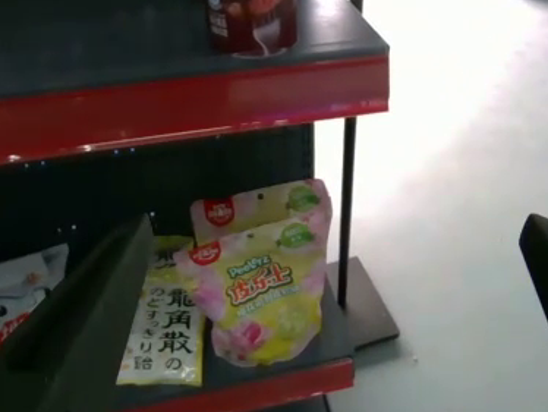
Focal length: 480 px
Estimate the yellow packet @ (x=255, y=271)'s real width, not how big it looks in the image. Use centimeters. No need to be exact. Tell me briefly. Looks like 16 cm.
